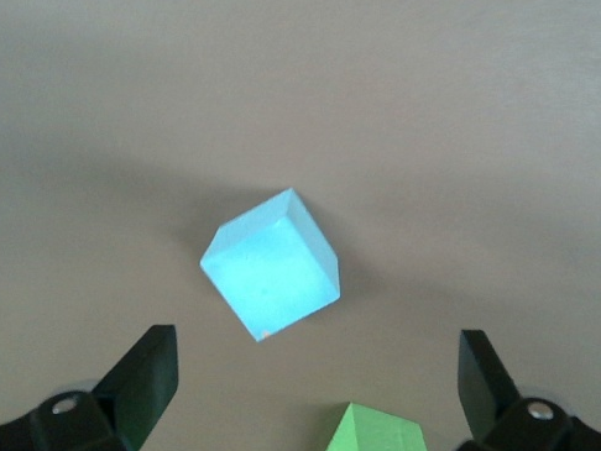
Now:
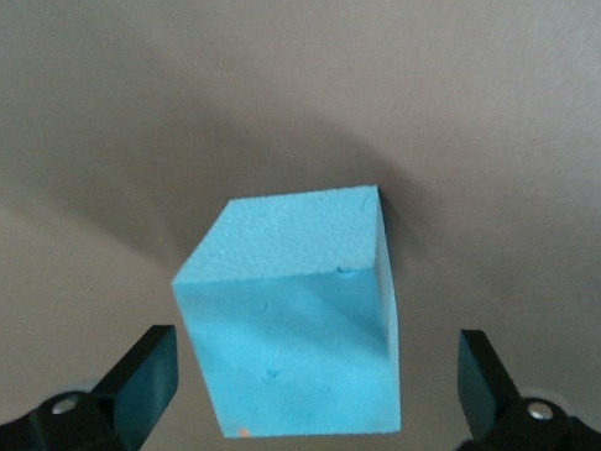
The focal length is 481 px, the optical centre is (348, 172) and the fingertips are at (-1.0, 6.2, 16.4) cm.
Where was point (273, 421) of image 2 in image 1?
[277, 319]
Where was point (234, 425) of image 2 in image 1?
[259, 331]
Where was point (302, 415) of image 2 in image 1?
[290, 308]
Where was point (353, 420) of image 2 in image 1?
[315, 300]
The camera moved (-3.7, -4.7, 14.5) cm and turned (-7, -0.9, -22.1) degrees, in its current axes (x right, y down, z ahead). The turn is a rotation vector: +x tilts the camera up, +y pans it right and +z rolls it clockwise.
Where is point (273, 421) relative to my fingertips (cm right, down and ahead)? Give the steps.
Match in image 1: (277, 319)
Lens distortion: small
With the camera's turn undone = (277, 319) rotated by (7, 0.9, 22.1) degrees = (249, 223)
Shift in y = 223 - 421 = -198 px
Pixels from centre = 223 - 172 = 51 px
Depth = (focal length * move down - pixels from centre * move ahead) / shift = (481 * (-4.7) - 51 * 14.5) / (-198) = (-2260.7 - 739.5) / (-198) = -3000.2 / (-198) = 15.2 cm
Right of the camera = (x - centre x) * depth / focal length = (273 - 348) * 15.2 / 481 = -2.4 cm
Down from the camera = (y - centre y) * depth / focal length = (421 - 172) * 15.2 / 481 = 7.9 cm
Offset = (right, down, depth) - fingertips = (-2.4, 7.9, 15.2) - (-1.0, 6.2, 16.4) = (-1.4, 1.7, -1.2) cm
Between the fingers? maybe
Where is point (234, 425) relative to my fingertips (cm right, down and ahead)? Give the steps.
Match in image 1: (259, 331)
Lens distortion: small
With the camera's turn undone = (259, 331) rotated by (7, 0.9, 22.1) degrees = (228, 227)
Shift in y = 227 - 425 = -198 px
Pixels from centre = 227 - 172 = 55 px
Depth = (focal length * move down - pixels from centre * move ahead) / shift = (481 * (-4.7) - 55 * 14.5) / (-198) = (-2260.7 - 797.5) / (-198) = -3058.2 / (-198) = 15.4 cm
Right of the camera = (x - centre x) * depth / focal length = (234 - 348) * 15.4 / 481 = -3.6 cm
Down from the camera = (y - centre y) * depth / focal length = (425 - 172) * 15.4 / 481 = 8.1 cm
Offset = (right, down, depth) - fingertips = (-3.6, 8.1, 15.4) - (-1.0, 6.2, 16.4) = (-2.6, 1.9, -1.0) cm
Between the fingers? no
